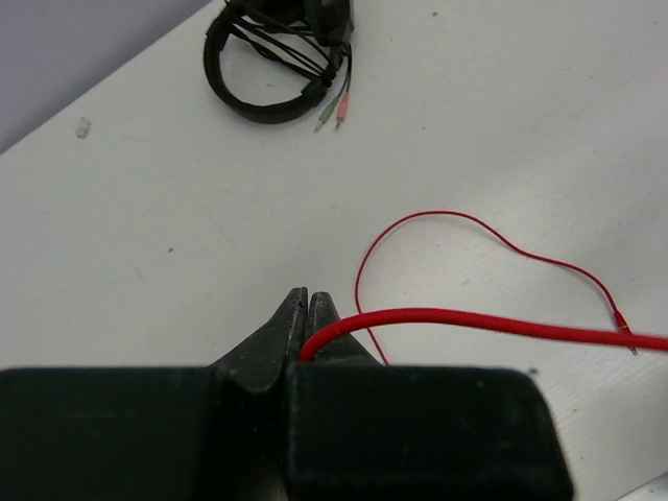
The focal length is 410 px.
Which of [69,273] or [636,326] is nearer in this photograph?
[636,326]

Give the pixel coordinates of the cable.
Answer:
(470, 321)

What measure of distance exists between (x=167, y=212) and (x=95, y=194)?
4.46 inches

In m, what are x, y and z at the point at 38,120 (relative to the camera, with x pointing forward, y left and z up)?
(0.572, 0.407, 0.189)

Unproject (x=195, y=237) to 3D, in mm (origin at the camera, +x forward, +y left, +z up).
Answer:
(472, 150, 20)

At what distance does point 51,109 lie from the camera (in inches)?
22.39

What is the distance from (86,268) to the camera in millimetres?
499

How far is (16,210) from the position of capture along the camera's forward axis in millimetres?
547

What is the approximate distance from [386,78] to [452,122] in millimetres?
93

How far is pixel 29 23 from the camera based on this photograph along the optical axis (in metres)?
0.47

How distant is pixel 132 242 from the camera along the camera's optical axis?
491 millimetres

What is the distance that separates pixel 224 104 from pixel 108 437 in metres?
0.52

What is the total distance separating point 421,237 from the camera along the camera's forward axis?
1.351 ft

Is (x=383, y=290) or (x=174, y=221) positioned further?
(x=174, y=221)

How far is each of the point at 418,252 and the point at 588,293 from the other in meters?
0.15

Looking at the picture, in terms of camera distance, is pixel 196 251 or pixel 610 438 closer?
pixel 610 438

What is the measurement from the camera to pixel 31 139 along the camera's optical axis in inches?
22.38

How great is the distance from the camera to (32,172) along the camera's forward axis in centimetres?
55.5
